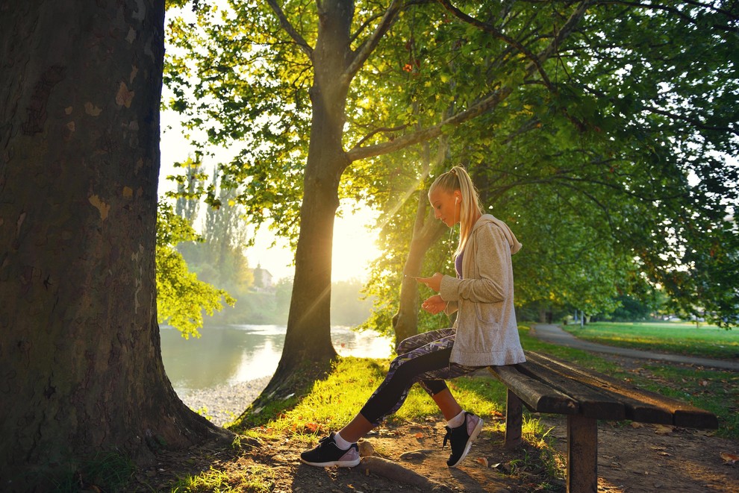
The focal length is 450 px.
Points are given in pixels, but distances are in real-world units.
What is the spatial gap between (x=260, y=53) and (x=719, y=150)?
930 cm

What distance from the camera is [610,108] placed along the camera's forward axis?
15.9 feet

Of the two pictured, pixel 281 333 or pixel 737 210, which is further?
pixel 281 333

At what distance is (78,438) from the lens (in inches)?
93.9

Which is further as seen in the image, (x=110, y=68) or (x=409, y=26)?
(x=409, y=26)

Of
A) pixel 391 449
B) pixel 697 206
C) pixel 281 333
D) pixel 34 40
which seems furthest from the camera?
pixel 281 333

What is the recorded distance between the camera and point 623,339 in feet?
60.2

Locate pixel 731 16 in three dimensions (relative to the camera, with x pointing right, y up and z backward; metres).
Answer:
(3.48, 2.22, -4.30)

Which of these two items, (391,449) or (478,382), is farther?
(478,382)

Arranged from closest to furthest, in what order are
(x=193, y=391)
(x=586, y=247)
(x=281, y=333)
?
(x=586, y=247) → (x=193, y=391) → (x=281, y=333)

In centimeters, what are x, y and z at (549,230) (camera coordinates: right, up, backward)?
(654, 57, -1631)

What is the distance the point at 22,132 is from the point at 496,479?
3616mm

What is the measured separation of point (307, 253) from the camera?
7574 mm

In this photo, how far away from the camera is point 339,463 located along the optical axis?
115 inches

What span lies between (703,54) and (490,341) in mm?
7693

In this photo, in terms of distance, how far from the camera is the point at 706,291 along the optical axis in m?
9.92

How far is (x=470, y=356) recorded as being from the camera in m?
2.83

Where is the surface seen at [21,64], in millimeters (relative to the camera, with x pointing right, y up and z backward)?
(-2029, 1061, -2607)

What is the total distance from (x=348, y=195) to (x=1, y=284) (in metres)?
11.4

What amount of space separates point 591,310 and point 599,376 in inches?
1306

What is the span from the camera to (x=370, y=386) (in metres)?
6.23

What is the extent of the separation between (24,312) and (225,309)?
7812 centimetres

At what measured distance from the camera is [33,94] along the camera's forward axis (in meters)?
2.55
